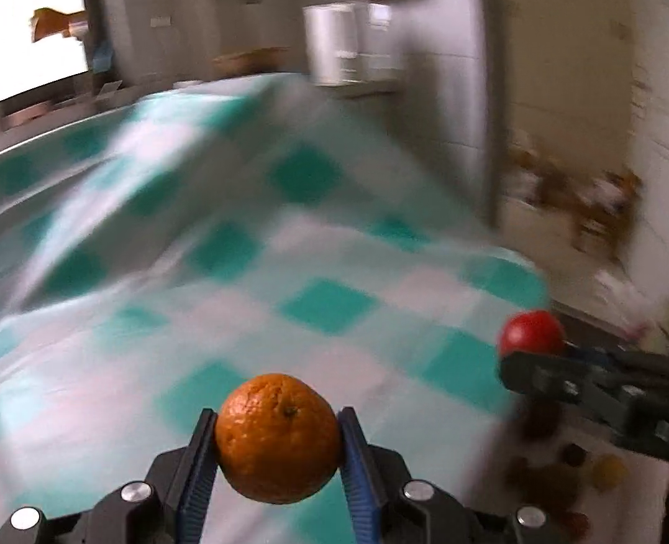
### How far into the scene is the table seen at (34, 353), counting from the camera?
24.0 cm

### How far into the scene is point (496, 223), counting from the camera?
142.2 cm

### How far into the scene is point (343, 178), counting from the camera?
37.0 cm

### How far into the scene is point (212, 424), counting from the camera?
10.1 cm

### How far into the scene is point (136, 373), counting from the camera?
22.2 cm

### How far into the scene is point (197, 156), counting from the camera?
35.0 cm

